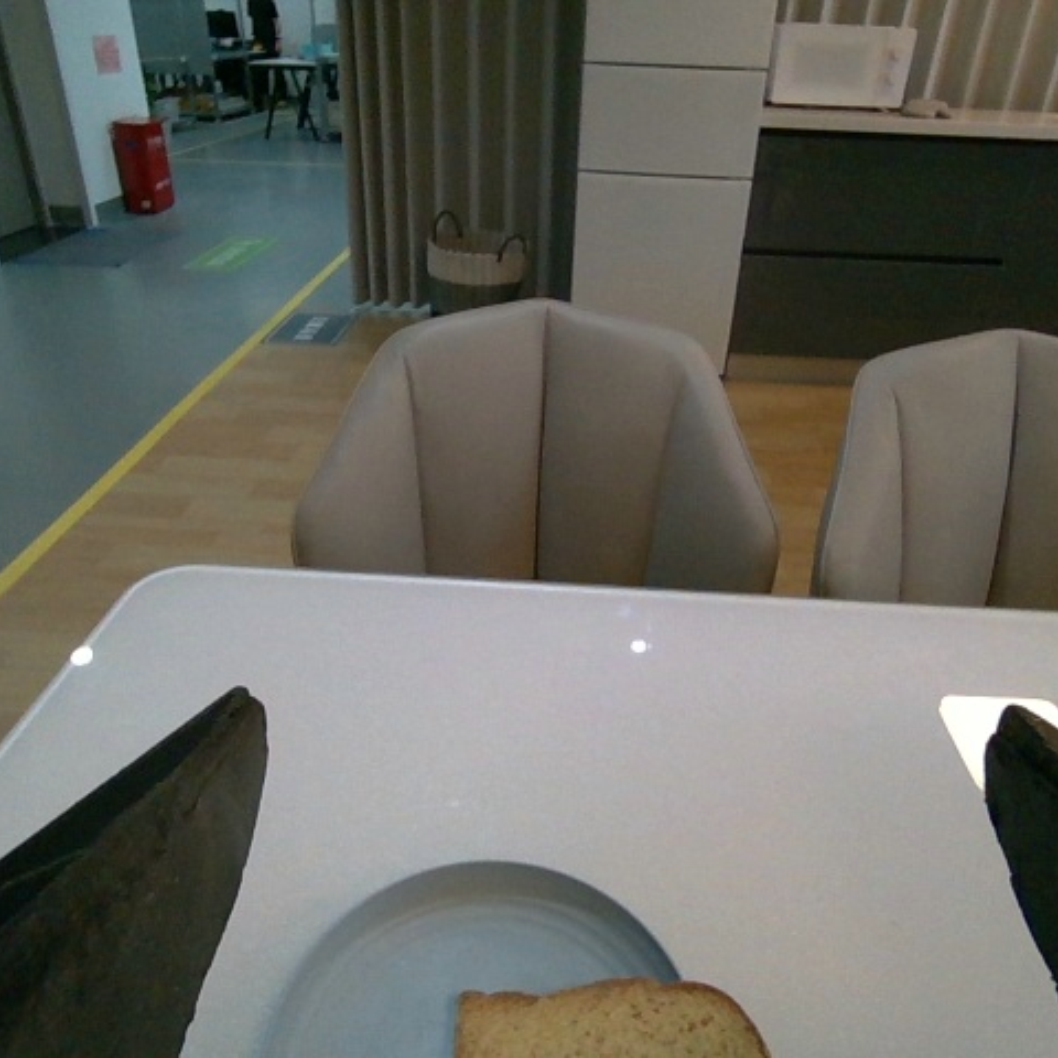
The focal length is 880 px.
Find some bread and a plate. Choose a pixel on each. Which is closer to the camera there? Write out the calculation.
Bread: pixel (627, 1015), depth ≈ 38.6 cm
Plate: pixel (490, 926), depth ≈ 45.8 cm
Depths: 38.6 < 45.8
Answer: bread
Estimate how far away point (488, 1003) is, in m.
0.404
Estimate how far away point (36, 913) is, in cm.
6.5
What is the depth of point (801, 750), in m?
0.601
